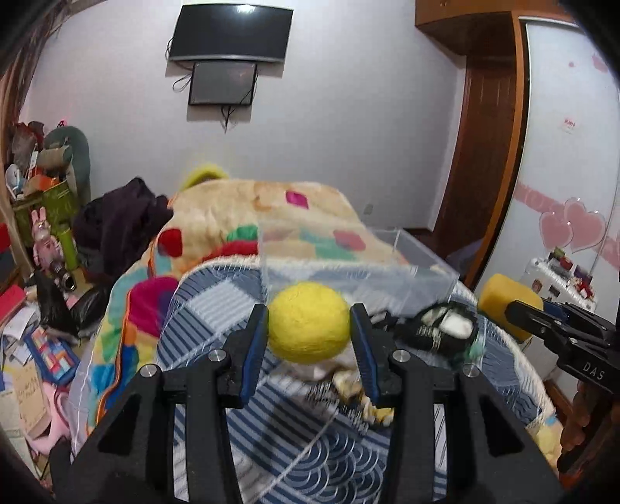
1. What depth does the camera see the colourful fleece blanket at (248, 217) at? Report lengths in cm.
68.9
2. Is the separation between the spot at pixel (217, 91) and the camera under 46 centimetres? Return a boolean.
False
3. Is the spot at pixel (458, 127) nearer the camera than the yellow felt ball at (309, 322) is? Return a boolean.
False
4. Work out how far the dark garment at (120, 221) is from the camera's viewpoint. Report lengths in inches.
20.4
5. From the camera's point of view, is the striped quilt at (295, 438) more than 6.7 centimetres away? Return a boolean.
True
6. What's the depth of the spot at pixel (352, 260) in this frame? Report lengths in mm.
426
